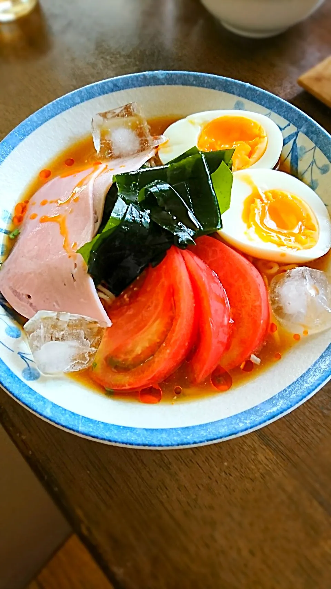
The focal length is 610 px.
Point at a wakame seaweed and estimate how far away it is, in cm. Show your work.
Pixel: (157, 214)
Endpoints: (88, 270), (232, 152)
Apparent span = √((232 − 88)² + (270 − 152)²) = 186 px
Actual span ≈ 8.0 cm
Distance from the camera = focal length × actual span / apparent span = 610 × 8.0 / 186 = 26.2 cm
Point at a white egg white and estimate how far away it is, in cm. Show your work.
Pixel: (196, 123)
Endpoints: (163, 134), (282, 137)
Apparent span = √((282 − 163)² + (137 − 134)²) = 119 px
Actual span ≈ 5.9 cm
Distance from the camera = focal length × actual span / apparent span = 610 × 5.9 / 119 = 30.2 cm
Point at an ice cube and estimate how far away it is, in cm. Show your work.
Pixel: (63, 341)
Endpoints: (28, 339), (99, 343)
Apparent span = √((99 − 28)² + (343 − 339)²) = 71 px
Actual span ≈ 3.0 cm
Distance from the camera = focal length × actual span / apparent span = 610 × 3.0 / 71 = 25.8 cm
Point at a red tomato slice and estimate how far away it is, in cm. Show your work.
Pixel: (167, 345)
Endpoints: (117, 389), (187, 270)
Apparent span = √((187 − 117)² + (389 − 270)²) = 138 px
Actual span ≈ 5.6 cm
Distance from the camera = focal length × actual span / apparent span = 610 × 5.6 / 138 = 24.8 cm
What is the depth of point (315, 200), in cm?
28.2
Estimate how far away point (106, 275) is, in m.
0.260
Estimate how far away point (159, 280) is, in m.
0.255
